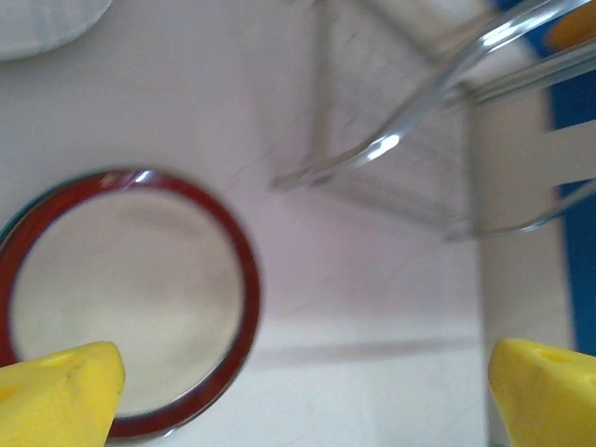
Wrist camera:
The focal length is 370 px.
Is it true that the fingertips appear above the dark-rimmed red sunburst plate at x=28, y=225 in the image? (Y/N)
N.
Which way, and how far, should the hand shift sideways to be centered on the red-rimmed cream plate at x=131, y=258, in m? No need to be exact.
0.14 to the left
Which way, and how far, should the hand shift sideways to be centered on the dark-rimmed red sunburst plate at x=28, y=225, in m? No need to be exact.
0.18 to the left
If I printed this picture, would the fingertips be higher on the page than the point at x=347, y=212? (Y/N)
N.
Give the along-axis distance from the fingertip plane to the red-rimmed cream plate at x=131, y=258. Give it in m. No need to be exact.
0.19
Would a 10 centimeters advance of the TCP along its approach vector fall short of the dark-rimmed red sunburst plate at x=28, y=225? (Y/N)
Y.
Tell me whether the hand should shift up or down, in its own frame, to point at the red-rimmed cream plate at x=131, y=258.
down
